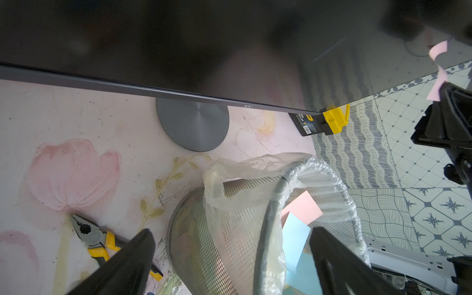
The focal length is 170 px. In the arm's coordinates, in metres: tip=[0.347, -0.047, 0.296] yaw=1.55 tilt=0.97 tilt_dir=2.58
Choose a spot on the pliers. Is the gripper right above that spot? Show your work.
Pliers: at (89, 231)
Spot straight below the gripper: (142, 214)
Offset right in the picture: about -0.072 m
Offset up in the picture: about -0.019 m
Picture right, in the arm's axes = (cos(yaw), sin(yaw)) = (cos(1.55), sin(1.55)) = (0.021, 1.000)
Picture up, in the arm's axes = (-sin(yaw), cos(yaw)) = (-1.000, 0.021)
Move = offset right * picture right + offset up * picture up = -0.072 * (0.021, 1.000) + (-0.019) * (-1.000, 0.021) = (0.017, -0.072) m
Target = tip + move = (0.347, -0.047) + (0.017, -0.072) = (0.364, -0.119) m
Distance to move = sqrt(0.017^2 + (-0.072)^2) = 0.074 m
Lined up (within 0.02 m)? 0.074 >= 0.02, so no
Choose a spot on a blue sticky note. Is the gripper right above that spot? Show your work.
Blue sticky note: at (295, 230)
Spot straight below the gripper: (142, 214)
Offset right in the picture: about 0.190 m
Offset up in the picture: about -0.022 m
Picture right, in the arm's axes = (cos(yaw), sin(yaw)) = (cos(1.55), sin(1.55)) = (0.021, 1.000)
Picture up, in the arm's axes = (-sin(yaw), cos(yaw)) = (-1.000, 0.021)
Move = offset right * picture right + offset up * picture up = 0.190 * (0.021, 1.000) + (-0.022) * (-1.000, 0.021) = (0.026, 0.190) m
Target = tip + move = (0.347, -0.047) + (0.026, 0.190) = (0.373, 0.143) m
Distance to move = sqrt(0.026^2 + 0.190^2) = 0.192 m
Lined up (within 0.02 m)? 0.192 >= 0.02, so no
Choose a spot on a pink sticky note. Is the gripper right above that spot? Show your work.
Pink sticky note: at (303, 208)
Spot straight below the gripper: (142, 214)
Offset right in the picture: about 0.199 m
Offset up in the picture: about 0.010 m
Picture right, in the arm's axes = (cos(yaw), sin(yaw)) = (cos(1.55), sin(1.55)) = (0.021, 1.000)
Picture up, in the arm's axes = (-sin(yaw), cos(yaw)) = (-1.000, 0.021)
Move = offset right * picture right + offset up * picture up = 0.199 * (0.021, 1.000) + 0.010 * (-1.000, 0.021) = (-0.006, 0.199) m
Target = tip + move = (0.347, -0.047) + (-0.006, 0.199) = (0.341, 0.152) m
Distance to move = sqrt((-0.006)^2 + 0.199^2) = 0.199 m
Lined up (within 0.02 m)? 0.199 >= 0.02, so no
